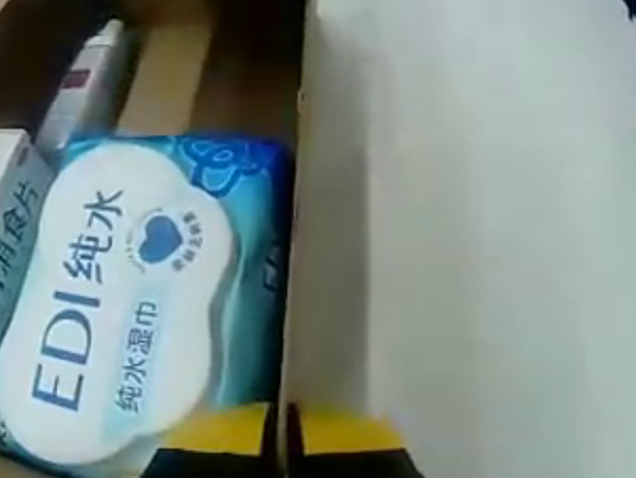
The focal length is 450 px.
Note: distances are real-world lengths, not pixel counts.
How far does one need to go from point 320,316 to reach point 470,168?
0.110m

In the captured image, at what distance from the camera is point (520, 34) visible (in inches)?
10.86

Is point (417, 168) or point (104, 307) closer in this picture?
point (104, 307)

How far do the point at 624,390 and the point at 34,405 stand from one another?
0.241 metres

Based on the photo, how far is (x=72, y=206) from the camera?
137mm

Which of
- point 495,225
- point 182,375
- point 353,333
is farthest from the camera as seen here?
point 495,225

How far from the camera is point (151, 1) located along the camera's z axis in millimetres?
248

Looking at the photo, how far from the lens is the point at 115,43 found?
0.228 meters

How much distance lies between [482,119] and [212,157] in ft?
0.526

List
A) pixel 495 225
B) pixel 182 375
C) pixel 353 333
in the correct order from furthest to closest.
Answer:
1. pixel 495 225
2. pixel 353 333
3. pixel 182 375

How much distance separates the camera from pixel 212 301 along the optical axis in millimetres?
126

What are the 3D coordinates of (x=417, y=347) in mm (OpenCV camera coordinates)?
(42, 46, 182)

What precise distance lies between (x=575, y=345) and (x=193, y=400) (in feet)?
0.552

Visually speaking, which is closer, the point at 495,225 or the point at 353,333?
the point at 353,333

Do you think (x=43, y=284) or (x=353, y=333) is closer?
(x=43, y=284)

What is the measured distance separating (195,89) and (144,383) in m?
0.181

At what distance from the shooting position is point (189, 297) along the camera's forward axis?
0.412 ft

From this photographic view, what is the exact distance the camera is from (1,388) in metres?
0.110

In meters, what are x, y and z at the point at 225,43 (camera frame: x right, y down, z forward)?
(-0.057, -0.123, 0.258)

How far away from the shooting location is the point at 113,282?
0.413 feet

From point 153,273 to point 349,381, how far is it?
0.302ft

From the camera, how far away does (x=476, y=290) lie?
7.59 inches

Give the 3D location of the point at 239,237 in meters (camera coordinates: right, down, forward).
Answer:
(-0.025, 0.000, 0.141)
